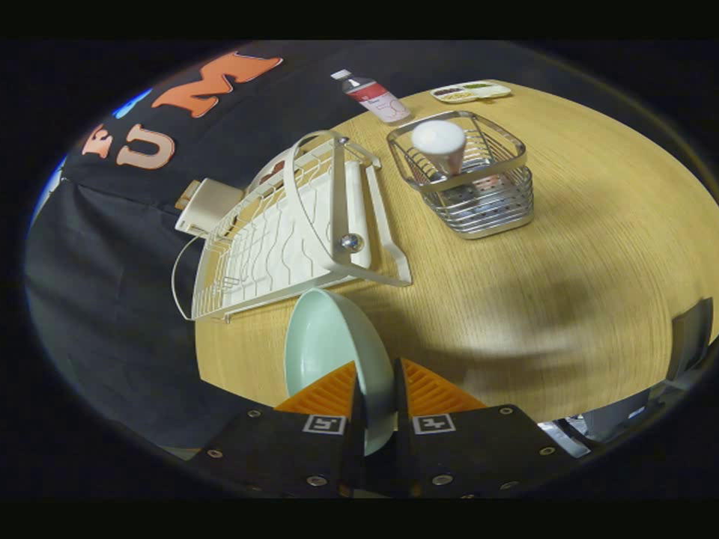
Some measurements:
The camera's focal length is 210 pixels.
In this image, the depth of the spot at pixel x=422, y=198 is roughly 23 centimeters.
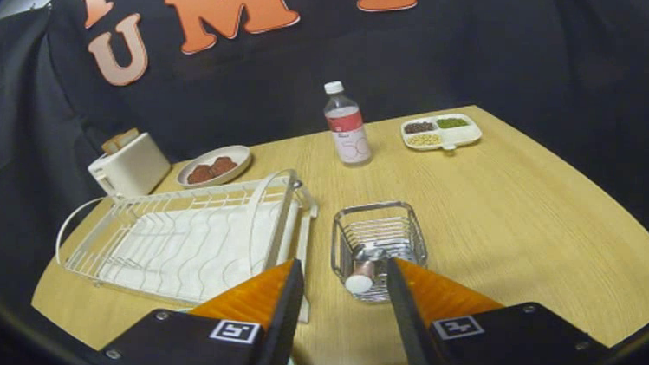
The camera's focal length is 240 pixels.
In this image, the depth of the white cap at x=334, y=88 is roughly 39 centimeters.
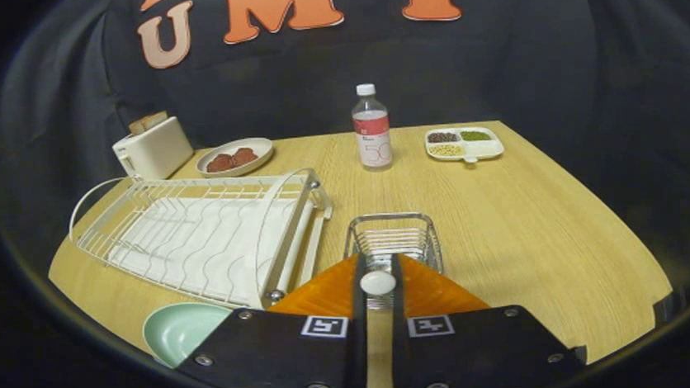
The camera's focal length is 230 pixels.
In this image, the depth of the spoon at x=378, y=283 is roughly 11 centimeters.
